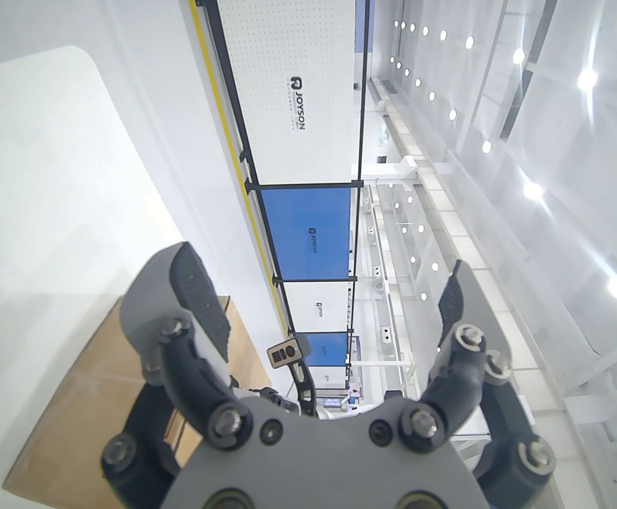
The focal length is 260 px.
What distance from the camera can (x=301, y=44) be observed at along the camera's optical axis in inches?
70.81

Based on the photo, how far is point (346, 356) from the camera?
5060mm

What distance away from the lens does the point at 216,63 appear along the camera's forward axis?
1972mm

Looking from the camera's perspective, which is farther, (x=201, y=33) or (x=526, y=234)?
(x=526, y=234)

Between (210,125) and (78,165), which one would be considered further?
(210,125)

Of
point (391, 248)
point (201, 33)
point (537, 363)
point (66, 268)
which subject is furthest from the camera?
point (391, 248)

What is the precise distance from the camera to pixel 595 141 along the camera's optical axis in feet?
11.99

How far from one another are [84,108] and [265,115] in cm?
213.5

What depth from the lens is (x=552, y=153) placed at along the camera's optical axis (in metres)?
4.50

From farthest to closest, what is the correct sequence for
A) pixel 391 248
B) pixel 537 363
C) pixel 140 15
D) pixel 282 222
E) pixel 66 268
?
pixel 391 248 > pixel 537 363 > pixel 282 222 > pixel 140 15 > pixel 66 268

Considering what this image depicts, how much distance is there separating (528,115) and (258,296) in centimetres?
669.1

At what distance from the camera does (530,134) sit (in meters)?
5.01

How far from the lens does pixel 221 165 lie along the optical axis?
213.6cm

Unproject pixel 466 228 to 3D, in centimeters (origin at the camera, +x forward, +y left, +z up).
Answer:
(708.8, -451.5, 75.5)

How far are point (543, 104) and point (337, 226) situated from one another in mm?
5470

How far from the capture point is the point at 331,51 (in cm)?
181.4

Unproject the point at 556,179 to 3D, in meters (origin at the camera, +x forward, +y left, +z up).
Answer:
(4.464, -4.806, 1.451)

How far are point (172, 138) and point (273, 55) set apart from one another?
102.6 centimetres

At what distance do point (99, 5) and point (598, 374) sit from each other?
7.69 meters

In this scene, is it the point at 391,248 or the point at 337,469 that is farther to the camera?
the point at 391,248

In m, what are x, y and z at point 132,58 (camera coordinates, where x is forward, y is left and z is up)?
(1.185, 0.828, 0.915)

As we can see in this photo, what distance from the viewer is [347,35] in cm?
173.0

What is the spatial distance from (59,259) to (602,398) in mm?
7357
